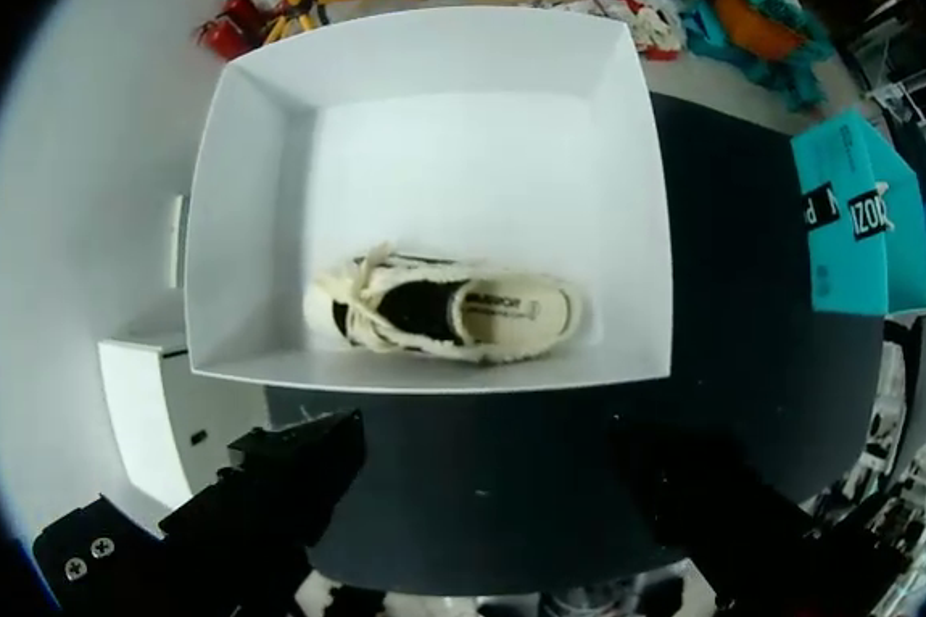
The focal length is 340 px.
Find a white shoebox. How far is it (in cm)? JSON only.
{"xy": [487, 134], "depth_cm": 34.1}
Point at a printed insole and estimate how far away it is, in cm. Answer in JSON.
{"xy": [504, 311], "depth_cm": 31.9}
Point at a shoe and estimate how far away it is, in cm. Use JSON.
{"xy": [390, 303], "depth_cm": 28.1}
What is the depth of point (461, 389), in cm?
20.6
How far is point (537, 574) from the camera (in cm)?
34.9
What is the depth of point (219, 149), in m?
0.228
